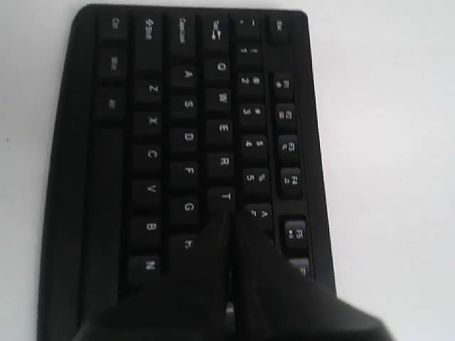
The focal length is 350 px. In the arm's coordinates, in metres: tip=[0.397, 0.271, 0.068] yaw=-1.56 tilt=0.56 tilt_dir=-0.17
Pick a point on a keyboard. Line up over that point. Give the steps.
Keyboard: pixel (187, 121)
Going straight down, the gripper lands at: (214, 244)
Error right in the image ≈ -0.016 m
Error up in the image ≈ 0.065 m
Image right, in the arm's axes = (cos(yaw), sin(yaw)) = (cos(-1.56), sin(-1.56)) = (0.011, -1.000)
Image up, in the arm's axes = (-sin(yaw), cos(yaw)) = (1.000, 0.011)
Move = error right × image right + error up × image up = -0.016 × (0.011, -1.000) + 0.065 × (1.000, 0.011) = (0.065, 0.017) m
Goal = tip + move = (0.397, 0.271) + (0.065, 0.017) = (0.462, 0.288) m
Distance to move = √(0.065² + 0.017²) = 0.067 m
Lined up before the move (within 0.02 m)? 0.067 ≥ 0.02, so no
